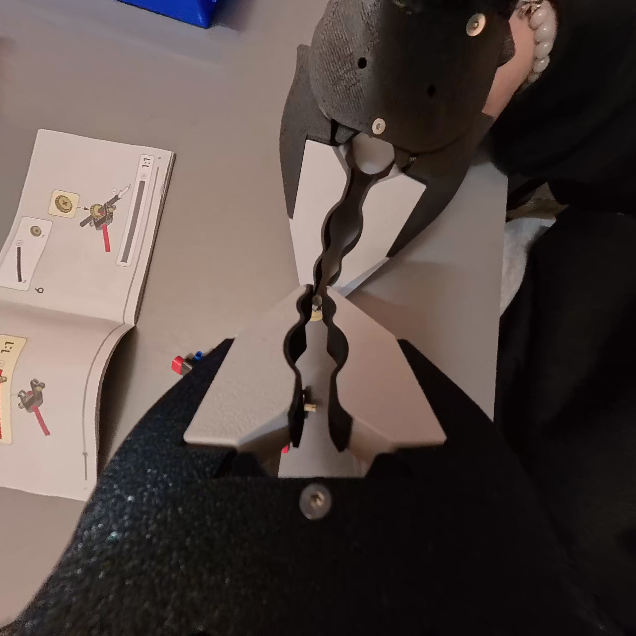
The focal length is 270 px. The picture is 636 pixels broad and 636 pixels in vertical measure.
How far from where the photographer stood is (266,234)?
207mm

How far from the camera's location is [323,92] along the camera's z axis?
0.382 feet

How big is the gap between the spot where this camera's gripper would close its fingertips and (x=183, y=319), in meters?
0.113

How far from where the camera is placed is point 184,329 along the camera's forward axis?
0.656ft

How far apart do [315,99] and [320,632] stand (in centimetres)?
16.2

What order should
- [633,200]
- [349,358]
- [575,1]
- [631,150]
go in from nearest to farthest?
[349,358]
[575,1]
[631,150]
[633,200]

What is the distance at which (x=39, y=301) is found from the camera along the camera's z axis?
195 millimetres

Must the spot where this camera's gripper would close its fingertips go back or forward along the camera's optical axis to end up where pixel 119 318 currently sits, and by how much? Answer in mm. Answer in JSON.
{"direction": "forward", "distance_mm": 44}

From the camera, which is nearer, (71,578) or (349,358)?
(71,578)

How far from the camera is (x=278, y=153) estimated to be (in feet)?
0.695

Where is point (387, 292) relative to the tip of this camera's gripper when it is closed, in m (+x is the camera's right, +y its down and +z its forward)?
(0.054, -0.005, 0.054)

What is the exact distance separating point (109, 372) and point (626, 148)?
38.3 centimetres

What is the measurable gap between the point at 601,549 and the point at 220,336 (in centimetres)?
28.9

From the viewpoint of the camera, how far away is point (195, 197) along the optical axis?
20.8 cm

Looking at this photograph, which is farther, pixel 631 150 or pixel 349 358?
pixel 631 150

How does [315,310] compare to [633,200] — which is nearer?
[315,310]

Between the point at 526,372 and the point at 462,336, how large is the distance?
0.060 meters

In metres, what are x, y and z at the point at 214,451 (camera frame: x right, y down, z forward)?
(-0.024, 0.031, 0.062)

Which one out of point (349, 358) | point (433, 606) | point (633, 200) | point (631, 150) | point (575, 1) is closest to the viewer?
point (433, 606)

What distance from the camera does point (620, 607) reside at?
177 mm

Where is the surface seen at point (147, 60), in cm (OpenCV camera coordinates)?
(-13.7, -20.7, 21.4)

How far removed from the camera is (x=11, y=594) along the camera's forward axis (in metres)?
0.183

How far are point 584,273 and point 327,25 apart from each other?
23.9 centimetres

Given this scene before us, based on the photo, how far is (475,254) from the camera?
8.28 inches

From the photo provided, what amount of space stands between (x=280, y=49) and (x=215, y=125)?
0.274 feet

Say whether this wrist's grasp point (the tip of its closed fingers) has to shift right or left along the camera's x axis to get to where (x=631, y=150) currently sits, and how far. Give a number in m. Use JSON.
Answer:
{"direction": "right", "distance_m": 0.202}

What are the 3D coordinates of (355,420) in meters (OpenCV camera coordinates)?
(0.010, 0.026, 0.069)
